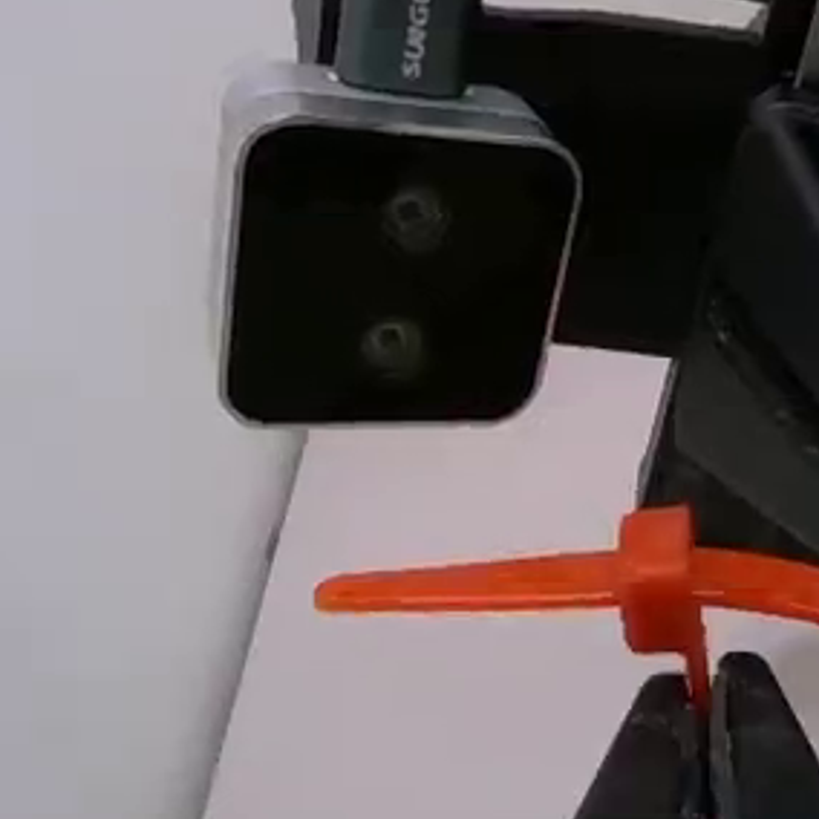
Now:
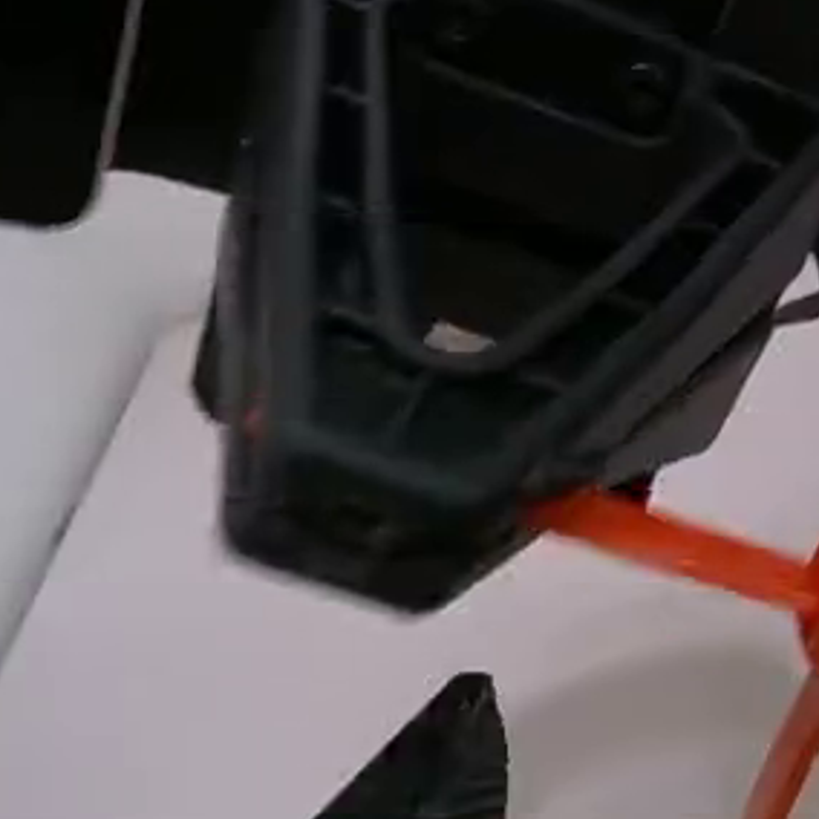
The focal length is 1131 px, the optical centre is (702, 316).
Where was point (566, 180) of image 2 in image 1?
moved
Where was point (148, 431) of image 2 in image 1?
[333, 450]
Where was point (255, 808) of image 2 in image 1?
[492, 788]
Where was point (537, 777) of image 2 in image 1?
hidden
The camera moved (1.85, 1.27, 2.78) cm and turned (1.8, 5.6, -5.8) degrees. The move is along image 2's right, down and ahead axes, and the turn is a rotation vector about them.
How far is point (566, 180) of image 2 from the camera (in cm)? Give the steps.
Match in image 1: it moved, so can't triangulate
Depth by eye ≈ 12.5 cm
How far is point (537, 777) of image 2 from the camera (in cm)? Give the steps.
Match in image 1: hidden, so can't triangulate
Depth by eye ≈ 41.6 cm
